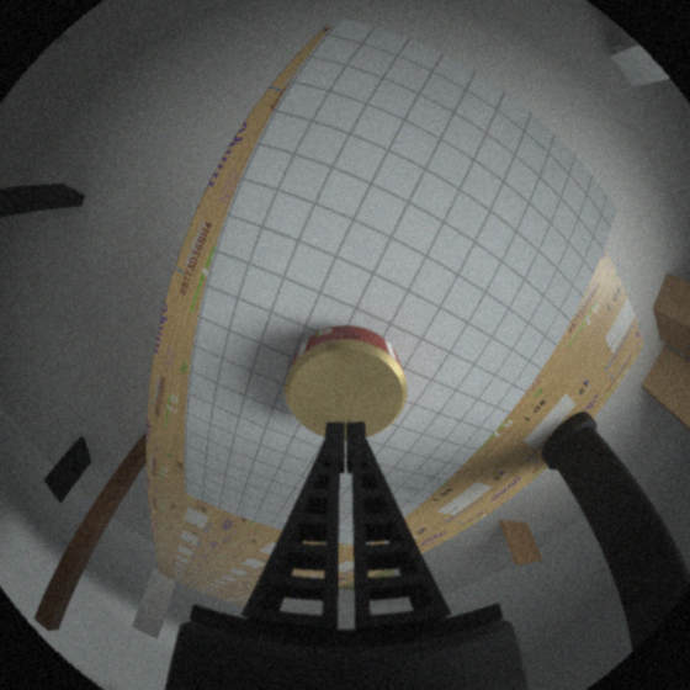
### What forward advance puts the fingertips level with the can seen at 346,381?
approximately 0.046 m

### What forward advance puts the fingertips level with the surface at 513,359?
approximately 0.079 m

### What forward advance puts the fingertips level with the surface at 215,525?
approximately 0.089 m

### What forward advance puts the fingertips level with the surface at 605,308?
approximately 0.078 m

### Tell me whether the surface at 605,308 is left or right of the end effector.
right

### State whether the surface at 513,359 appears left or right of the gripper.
right

